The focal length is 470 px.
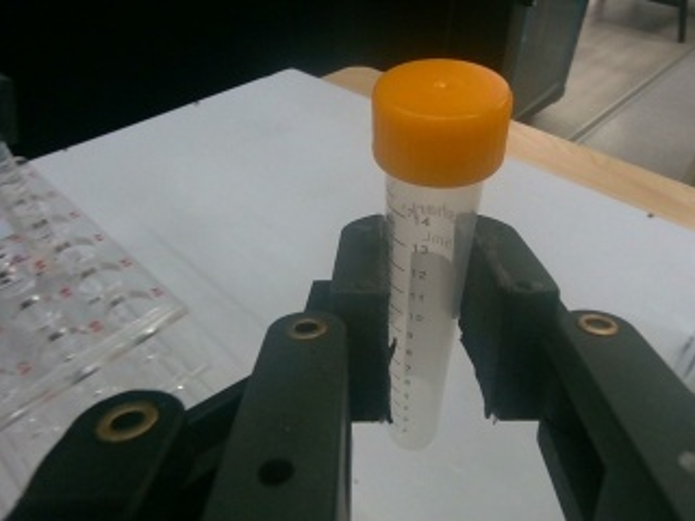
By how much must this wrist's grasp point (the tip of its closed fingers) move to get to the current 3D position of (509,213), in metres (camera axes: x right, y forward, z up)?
(0.099, 0.225, 0.041)

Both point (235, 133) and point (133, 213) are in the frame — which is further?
point (235, 133)

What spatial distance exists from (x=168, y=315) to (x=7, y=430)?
0.057 m

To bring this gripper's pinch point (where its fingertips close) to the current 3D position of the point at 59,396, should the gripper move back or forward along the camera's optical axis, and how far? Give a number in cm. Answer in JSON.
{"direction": "forward", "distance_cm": 5.2}

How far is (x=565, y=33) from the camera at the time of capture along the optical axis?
162.9 cm

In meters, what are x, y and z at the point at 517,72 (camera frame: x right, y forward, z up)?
(0.558, 1.495, 0.615)

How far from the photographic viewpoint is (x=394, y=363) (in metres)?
0.098

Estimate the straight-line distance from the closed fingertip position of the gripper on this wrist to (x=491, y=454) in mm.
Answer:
135

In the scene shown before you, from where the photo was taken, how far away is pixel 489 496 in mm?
195

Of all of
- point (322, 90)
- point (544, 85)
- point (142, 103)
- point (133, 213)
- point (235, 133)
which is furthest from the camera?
point (544, 85)

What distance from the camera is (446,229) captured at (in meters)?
0.070

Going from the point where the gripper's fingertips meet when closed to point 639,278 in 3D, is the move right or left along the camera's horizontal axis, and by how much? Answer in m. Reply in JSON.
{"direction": "right", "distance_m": 0.166}

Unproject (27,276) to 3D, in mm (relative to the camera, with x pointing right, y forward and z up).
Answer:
(-129, 202, -7)

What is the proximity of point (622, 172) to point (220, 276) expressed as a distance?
1.174 feet

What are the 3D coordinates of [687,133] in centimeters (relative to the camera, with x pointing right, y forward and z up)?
(141.5, 183.4, 53.1)

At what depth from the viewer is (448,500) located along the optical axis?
19.5cm

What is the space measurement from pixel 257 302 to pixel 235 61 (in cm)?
107.2

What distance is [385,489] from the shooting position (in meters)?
0.200

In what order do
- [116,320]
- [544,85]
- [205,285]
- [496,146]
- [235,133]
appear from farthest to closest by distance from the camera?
[544,85] > [235,133] > [205,285] > [116,320] > [496,146]

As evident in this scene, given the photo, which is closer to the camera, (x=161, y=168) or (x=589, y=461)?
(x=589, y=461)

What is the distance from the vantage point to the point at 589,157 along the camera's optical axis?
16.89 inches

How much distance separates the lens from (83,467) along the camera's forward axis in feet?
0.169

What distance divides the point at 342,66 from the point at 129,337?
4.826 feet

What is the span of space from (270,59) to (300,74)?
0.840m

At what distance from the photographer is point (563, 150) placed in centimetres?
43.9

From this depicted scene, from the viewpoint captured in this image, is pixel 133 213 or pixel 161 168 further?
pixel 161 168

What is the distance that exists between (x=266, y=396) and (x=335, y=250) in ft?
0.840
